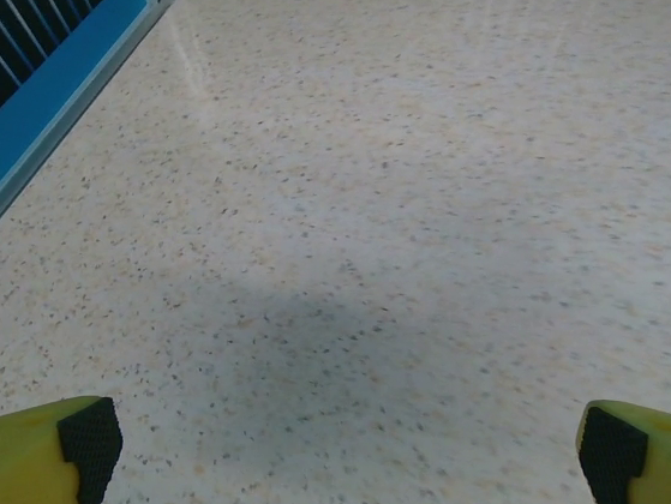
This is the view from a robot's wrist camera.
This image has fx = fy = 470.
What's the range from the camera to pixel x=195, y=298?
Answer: about 0.245m
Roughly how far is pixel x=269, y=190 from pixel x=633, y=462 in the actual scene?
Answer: about 0.237m
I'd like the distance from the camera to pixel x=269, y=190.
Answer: about 0.284m
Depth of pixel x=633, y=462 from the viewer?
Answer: about 0.076m
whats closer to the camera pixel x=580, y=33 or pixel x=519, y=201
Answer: pixel x=519, y=201
